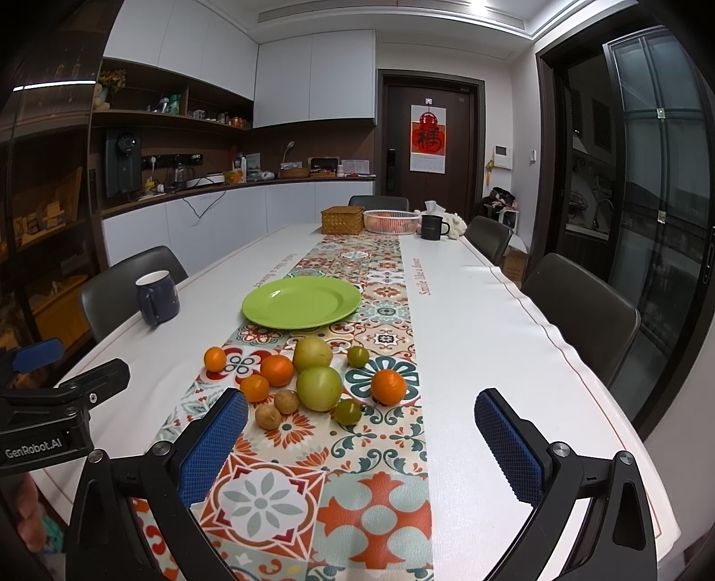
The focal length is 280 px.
**Question:** Depth comparison between point (296, 91) and point (585, 205): which is farther?
**Answer:** point (585, 205)

**Question:** Depth check: which is nearer the camera, point (313, 194) or point (210, 342)?
**Answer:** point (210, 342)

**Question:** Compute the depth of point (142, 281) in camera coordinates. Give it in m.
**Answer:** approximately 0.42 m

**Question:** Who's closer to the camera, point (521, 358) or point (222, 117)?
**Answer:** point (521, 358)

**Question:** What is the true 3D distance from point (313, 194) to point (296, 91)? Give it in m.
**Answer:** approximately 0.93 m

